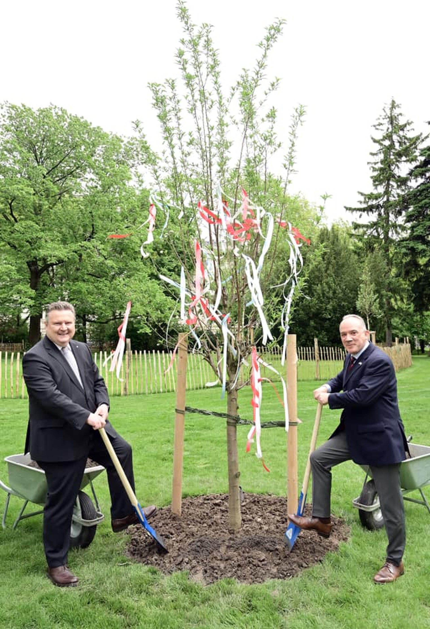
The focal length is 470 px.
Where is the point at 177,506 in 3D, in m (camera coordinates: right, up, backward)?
(-0.33, -1.66, -4.09)

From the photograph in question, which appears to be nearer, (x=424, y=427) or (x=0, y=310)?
(x=424, y=427)

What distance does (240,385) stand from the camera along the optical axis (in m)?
3.88

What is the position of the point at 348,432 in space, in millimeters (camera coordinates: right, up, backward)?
(945, -835, -3369)

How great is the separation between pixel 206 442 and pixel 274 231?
430 cm

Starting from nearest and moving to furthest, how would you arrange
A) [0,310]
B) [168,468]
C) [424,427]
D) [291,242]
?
[291,242]
[168,468]
[424,427]
[0,310]

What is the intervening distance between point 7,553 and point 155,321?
2136 mm

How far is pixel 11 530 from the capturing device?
4.12 meters

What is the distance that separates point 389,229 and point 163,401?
2309cm

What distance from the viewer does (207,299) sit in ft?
12.0

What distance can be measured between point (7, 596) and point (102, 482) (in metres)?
2.39

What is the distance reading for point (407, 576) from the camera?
3.18 meters

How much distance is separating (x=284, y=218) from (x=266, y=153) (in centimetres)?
54

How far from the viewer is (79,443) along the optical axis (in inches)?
130

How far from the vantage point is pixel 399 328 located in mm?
30812

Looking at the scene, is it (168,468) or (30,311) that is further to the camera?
(30,311)

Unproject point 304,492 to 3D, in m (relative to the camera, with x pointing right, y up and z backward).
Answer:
(0.65, -1.29, -3.45)

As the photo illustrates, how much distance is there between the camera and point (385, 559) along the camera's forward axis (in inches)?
134

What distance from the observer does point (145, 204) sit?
74.2 feet

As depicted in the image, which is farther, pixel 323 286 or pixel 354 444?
pixel 323 286

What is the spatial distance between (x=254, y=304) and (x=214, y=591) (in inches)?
72.3

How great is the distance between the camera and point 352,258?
28438 mm

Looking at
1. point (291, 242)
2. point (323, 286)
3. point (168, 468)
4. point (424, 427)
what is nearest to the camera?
point (291, 242)
